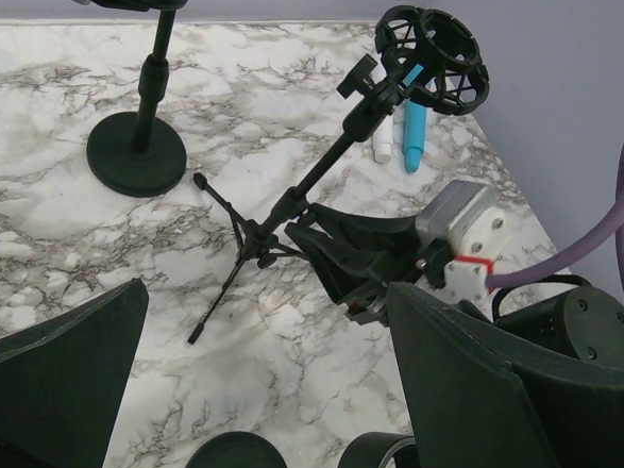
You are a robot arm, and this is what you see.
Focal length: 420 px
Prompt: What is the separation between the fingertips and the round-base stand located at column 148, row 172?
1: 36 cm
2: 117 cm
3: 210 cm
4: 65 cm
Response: 1: 36 cm

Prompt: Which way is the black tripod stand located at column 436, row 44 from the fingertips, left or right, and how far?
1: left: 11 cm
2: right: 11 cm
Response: 2: right: 11 cm

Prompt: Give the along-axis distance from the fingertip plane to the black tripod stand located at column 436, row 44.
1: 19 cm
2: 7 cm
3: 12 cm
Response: 1: 19 cm

